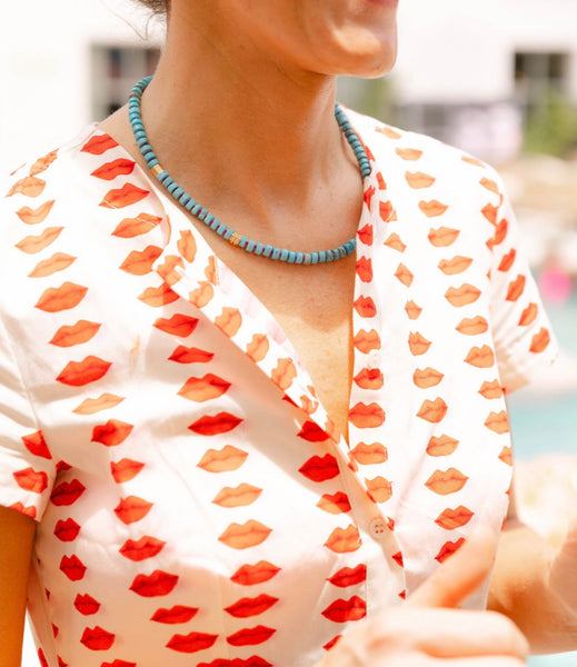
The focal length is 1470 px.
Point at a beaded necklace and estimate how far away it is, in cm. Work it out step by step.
Location: (210, 217)
Edges: (137, 143), (355, 239)
Size in the image = √((355 - 137)² + (239 - 143)²) = 238 px
Physical size ≈ 15.0 cm
Distance = focal length × physical size / size in the image = 1470 × 15.0 / 238 = 92.6 cm
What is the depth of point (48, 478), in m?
0.847
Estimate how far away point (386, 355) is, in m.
0.927
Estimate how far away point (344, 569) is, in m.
0.872
